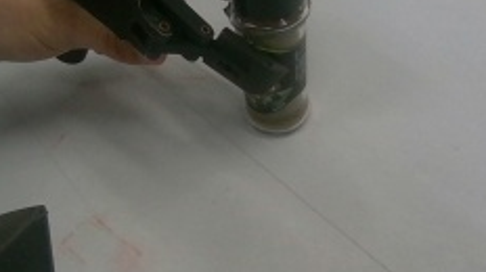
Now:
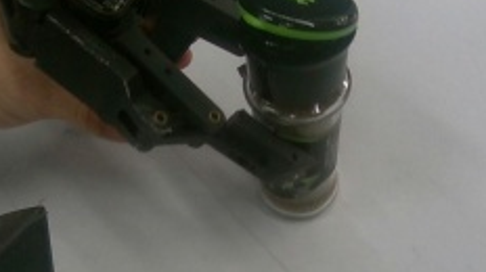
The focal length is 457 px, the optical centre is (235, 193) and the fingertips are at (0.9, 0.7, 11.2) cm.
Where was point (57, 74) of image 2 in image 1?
[84, 0]
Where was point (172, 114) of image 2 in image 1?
[173, 24]
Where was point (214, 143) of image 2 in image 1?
[207, 54]
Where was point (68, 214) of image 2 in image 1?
[84, 144]
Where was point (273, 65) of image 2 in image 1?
out of view
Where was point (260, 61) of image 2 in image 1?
out of view
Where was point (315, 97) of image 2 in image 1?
[282, 10]
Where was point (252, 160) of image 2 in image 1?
[236, 66]
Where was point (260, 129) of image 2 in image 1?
[241, 42]
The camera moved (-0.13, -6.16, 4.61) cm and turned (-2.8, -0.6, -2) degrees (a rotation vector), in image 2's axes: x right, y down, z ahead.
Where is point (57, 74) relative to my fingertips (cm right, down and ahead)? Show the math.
Match in image 1: (84, 0)
Lens distortion: small
Without the rotation = (84, 0) rotated by (2.8, 0.6, 2) degrees = (93, -31)
Shift in y = -31 - 74 = -105 px
Pixels from centre = -31 - 193 = -224 px
Depth = (focal length · move down - pixels from centre · move ahead) / shift = (457 · (-6.16) - (-224) · 4.61) / (-105) = (-2815.12 - (-1032.64)) / (-105) = -1782.48 / (-105) = 17.0 cm
Right of the camera = (x - centre x) · depth / focal length = (57 - 235) · 17.0 / 457 = -6.6 cm
Down from the camera = (y - centre y) · depth / focal length = (74 - 193) · 17.0 / 457 = -4.4 cm
From the fingertips = (right, down, depth) - fingertips = (-6.6, -4.4, 17.0) - (0.9, 0.7, 11.2) = (-7.5, -5.1, 5.8) cm
Is that point where the fingertips would close? no
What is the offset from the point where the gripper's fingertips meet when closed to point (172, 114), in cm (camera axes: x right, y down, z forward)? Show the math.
Match in image 1: (173, 24)
Lens distortion: small
Without the rotation = (173, 24) rotated by (2.8, 0.6, 2) degrees = (183, -4)
Shift in y = -4 - 114 = -118 px
Pixels from centre = -4 - 193 = -197 px
Depth = (focal length · move down - pixels from centre · move ahead) / shift = (457 · (-6.16) - (-197) · 4.61) / (-118) = (-2815.12 - (-908.17)) / (-118) = -1906.95 / (-118) = 16.2 cm
Right of the camera = (x - centre x) · depth / focal length = (172 - 235) · 16.2 / 457 = -2.2 cm
Down from the camera = (y - centre y) · depth / focal length = (114 - 193) · 16.2 / 457 = -2.8 cm
From the fingertips = (right, down, depth) - fingertips = (-2.2, -2.8, 16.2) - (0.9, 0.7, 11.2) = (-3.1, -3.5, 5.0) cm
Is that point where the fingertips would close? no
